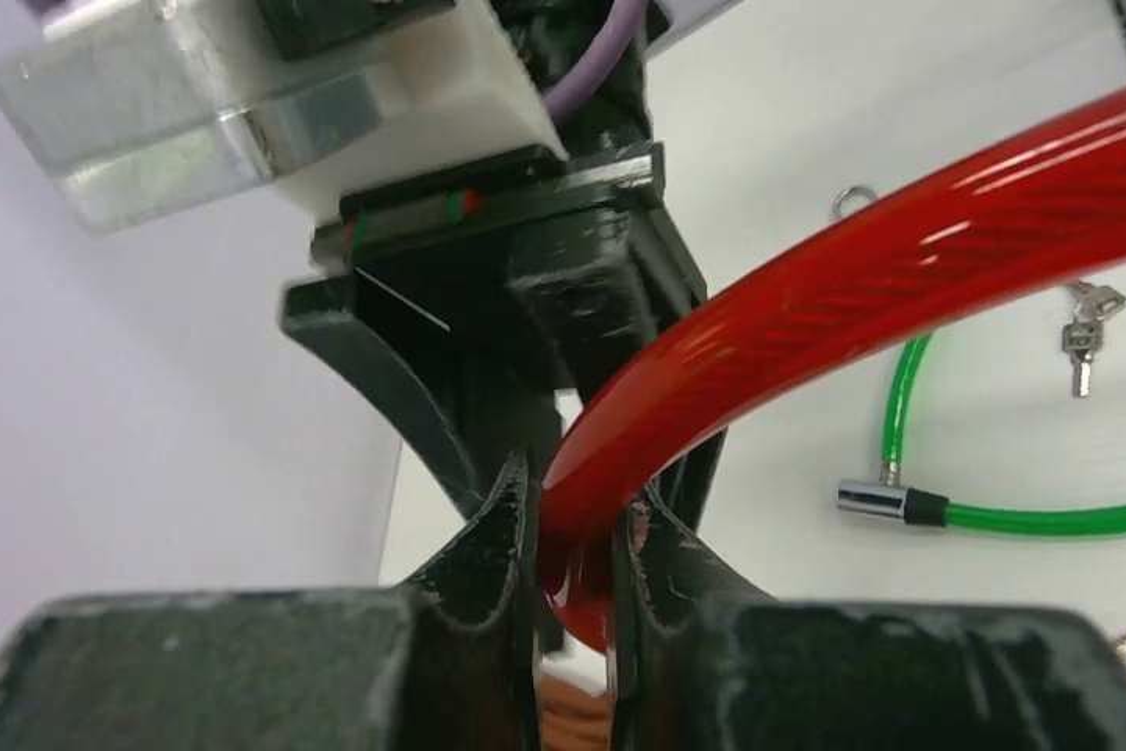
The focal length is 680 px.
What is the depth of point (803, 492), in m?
0.432
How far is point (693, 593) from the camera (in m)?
0.075
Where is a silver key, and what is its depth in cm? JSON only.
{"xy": [1082, 332], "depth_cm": 35.5}
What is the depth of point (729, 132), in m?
0.595
